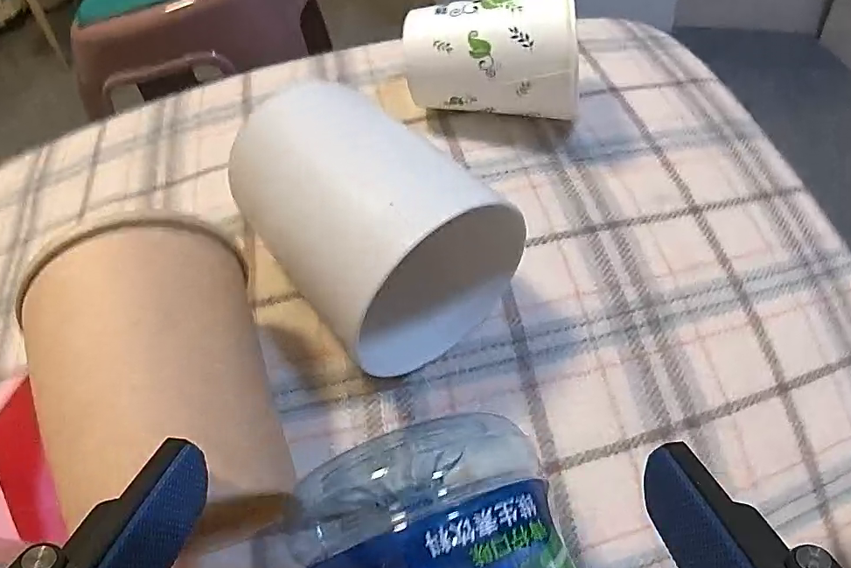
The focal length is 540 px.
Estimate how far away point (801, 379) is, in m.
0.178
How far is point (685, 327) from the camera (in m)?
0.197
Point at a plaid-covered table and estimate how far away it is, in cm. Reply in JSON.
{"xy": [664, 262], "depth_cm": 21.4}
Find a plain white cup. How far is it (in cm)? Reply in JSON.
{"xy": [375, 219], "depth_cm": 15.0}
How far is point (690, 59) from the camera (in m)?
0.294
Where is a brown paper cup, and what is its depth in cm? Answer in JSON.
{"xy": [148, 359], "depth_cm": 12.7}
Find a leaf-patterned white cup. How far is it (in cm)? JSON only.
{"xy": [498, 52], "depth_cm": 22.3}
